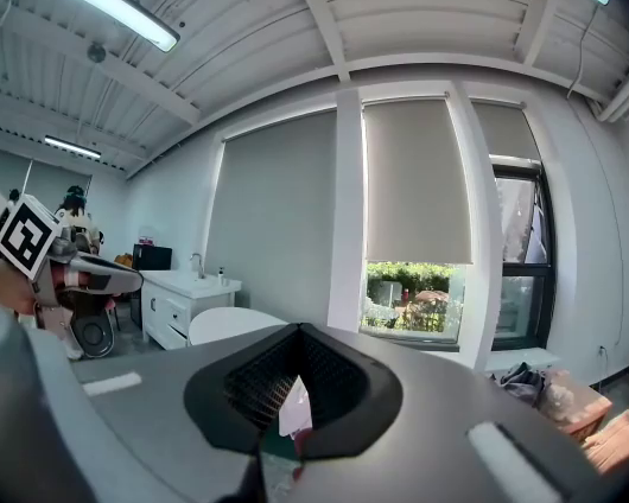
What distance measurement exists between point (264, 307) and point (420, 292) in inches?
53.91

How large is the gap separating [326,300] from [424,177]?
1.23 meters

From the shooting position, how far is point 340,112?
4.279 feet

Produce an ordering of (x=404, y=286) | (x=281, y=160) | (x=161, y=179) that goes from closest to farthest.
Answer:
(x=404, y=286), (x=281, y=160), (x=161, y=179)

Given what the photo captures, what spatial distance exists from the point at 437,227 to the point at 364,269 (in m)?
0.64

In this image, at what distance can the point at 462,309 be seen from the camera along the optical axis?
1.22 metres

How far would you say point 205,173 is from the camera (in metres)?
1.84

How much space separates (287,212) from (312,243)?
37.7cm

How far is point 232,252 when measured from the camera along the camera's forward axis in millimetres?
1778

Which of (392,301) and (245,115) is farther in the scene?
(245,115)

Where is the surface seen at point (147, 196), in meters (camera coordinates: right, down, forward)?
(-3.187, -1.017, 2.524)

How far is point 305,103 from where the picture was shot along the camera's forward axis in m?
1.44

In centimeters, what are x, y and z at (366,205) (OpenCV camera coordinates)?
(37.7, -32.8, 125.7)

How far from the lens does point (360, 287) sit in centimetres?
118.5

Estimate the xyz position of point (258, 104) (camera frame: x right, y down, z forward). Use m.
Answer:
(-0.623, -1.676, 1.614)

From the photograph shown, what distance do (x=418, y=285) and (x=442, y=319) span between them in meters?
0.36

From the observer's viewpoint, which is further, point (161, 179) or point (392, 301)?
point (161, 179)

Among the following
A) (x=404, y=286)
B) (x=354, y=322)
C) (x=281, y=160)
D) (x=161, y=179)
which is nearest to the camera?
(x=354, y=322)

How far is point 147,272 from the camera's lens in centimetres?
137.6

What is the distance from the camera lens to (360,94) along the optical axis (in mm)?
1274

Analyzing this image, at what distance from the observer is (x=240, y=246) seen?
1.74 meters

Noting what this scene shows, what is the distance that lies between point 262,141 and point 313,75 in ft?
2.92

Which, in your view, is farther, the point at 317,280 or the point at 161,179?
the point at 161,179
